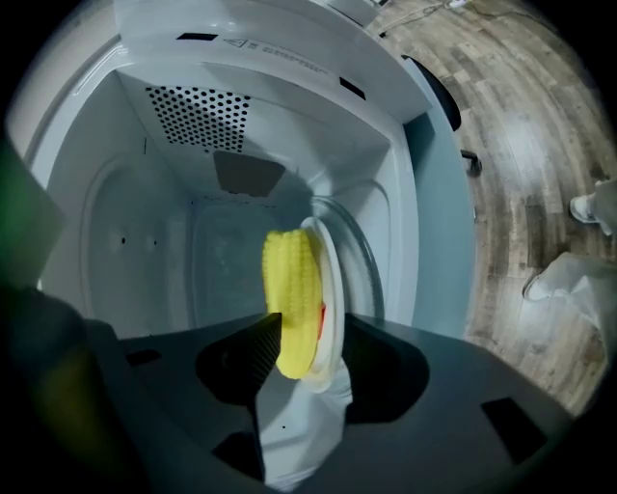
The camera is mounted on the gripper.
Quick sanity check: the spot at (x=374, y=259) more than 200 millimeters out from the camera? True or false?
False
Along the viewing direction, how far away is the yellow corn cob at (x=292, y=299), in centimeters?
It's roughly 9.9 centimeters from the lens.
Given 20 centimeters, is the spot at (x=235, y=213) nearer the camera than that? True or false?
False
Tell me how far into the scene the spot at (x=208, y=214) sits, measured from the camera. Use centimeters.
Estimated at 23.8 centimeters.
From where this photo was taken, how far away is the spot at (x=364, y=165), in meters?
Close to 0.103 meters.
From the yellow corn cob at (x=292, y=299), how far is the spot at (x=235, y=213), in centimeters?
Roughly 22.3 centimeters in a straight line.
